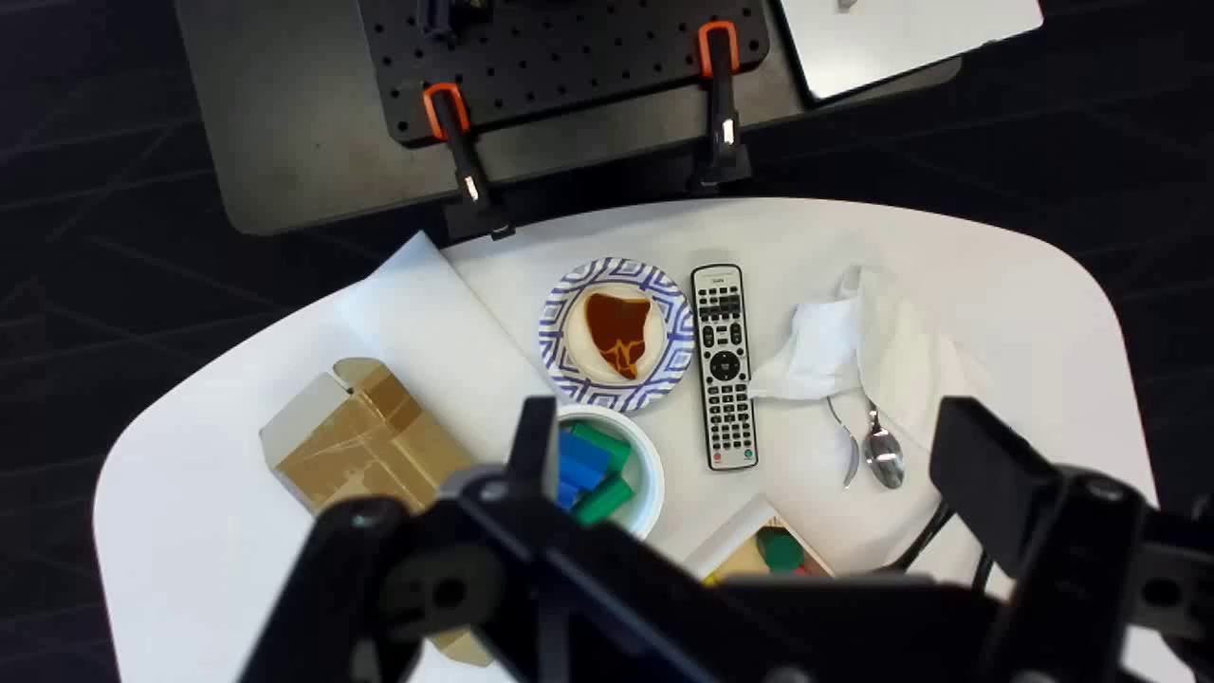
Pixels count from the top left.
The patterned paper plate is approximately 15.3 cm in width.
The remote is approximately 4.9 cm in width.
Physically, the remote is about 20.7 cm in length.
